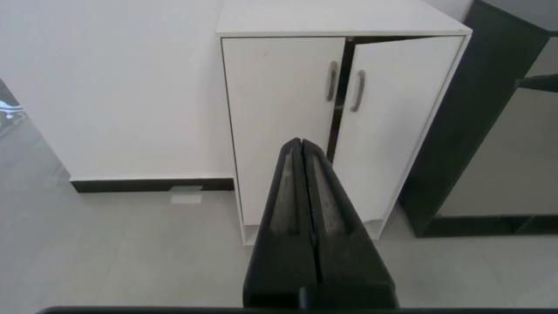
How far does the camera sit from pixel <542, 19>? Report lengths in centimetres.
Approximately 71.6 cm.
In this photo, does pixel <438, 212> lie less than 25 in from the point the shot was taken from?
No.
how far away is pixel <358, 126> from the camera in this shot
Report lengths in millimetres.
Approximately 800 mm.
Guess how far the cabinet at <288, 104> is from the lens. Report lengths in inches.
Approximately 28.5 in.
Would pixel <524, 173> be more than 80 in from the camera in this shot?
No.
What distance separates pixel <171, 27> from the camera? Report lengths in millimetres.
Approximately 885 mm.
